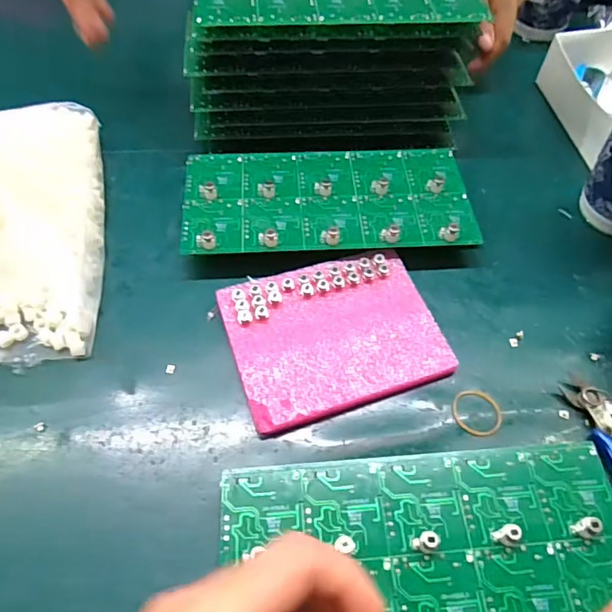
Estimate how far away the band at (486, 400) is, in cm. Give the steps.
Edge pixels: (451, 413), (502, 413)
Real size ~ 3.3 cm
Apparent size = 502 - 451 = 51 px
Focal length ~ 510 px
Depth = focal length * real size / apparent size = 510 * 3.3 / 51 = 33.0 cm
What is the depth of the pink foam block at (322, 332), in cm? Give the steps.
Edge pixels: (236, 370), (429, 309)
Real size ~ 13.9 cm
Apparent size = sqrt((429 - 236)**2 + (370 - 309)**2) = 202 px
Depth = focal length * real size / apparent size = 510 * 13.9 / 202 = 35.1 cm
